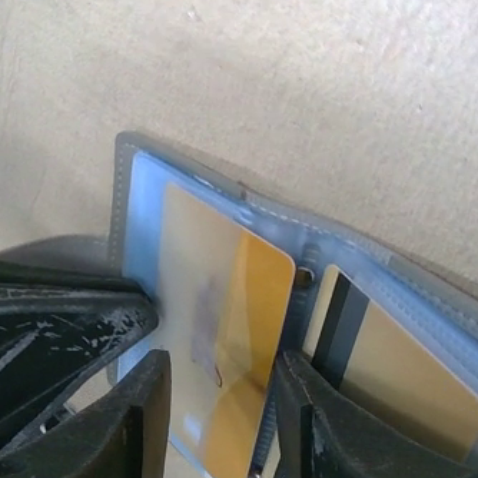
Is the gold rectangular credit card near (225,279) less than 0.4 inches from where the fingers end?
no
